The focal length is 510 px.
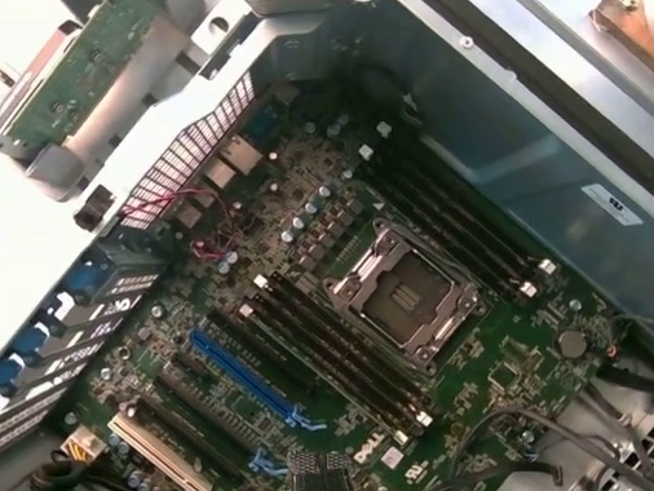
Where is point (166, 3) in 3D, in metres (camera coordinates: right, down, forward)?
(-0.108, -0.162, 0.342)

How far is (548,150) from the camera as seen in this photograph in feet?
0.856

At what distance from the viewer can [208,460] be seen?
0.348 m

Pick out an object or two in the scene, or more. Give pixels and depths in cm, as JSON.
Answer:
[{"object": "motherboard", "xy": [504, 359], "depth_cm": 37.1}, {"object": "socket", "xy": [401, 296], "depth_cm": 36.5}]

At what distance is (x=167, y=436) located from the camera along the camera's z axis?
1.158 ft

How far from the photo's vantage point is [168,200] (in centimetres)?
32.3

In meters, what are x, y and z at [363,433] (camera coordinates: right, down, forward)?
(0.026, 0.136, 0.362)

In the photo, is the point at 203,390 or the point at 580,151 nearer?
the point at 580,151

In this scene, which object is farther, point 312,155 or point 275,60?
point 312,155

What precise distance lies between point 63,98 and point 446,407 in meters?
0.335

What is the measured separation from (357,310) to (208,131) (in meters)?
0.156

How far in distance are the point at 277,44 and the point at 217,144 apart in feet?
0.323

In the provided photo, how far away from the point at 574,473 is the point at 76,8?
1.621ft

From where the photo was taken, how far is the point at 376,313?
36.3 centimetres

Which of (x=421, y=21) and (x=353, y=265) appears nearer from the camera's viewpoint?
(x=421, y=21)

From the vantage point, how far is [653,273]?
292 millimetres

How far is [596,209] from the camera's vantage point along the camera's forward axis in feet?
0.921

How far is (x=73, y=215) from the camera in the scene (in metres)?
0.206
